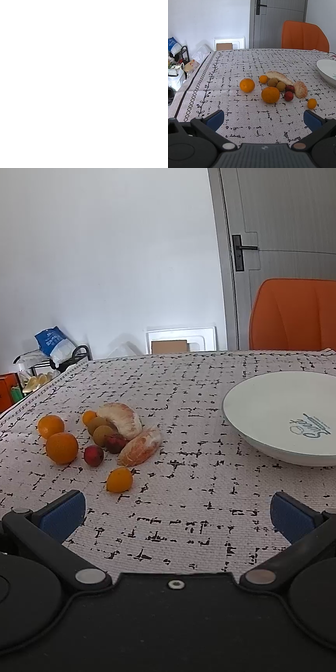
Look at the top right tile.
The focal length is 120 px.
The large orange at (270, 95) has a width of 43 millimetres.
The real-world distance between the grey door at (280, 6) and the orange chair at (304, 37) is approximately 969 millimetres.
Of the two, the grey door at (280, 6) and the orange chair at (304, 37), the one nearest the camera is the orange chair.
